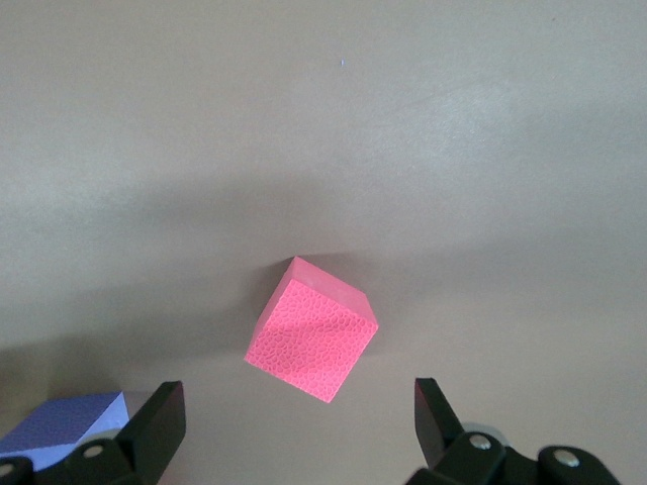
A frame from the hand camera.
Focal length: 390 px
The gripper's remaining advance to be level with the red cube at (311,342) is 7 cm.
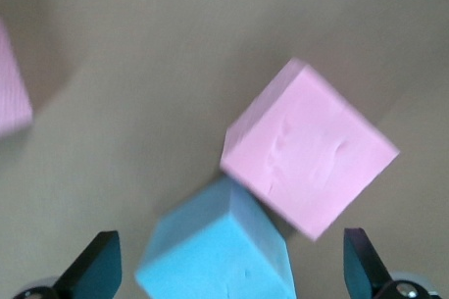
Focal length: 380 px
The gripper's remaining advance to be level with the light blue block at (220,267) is 2 cm.
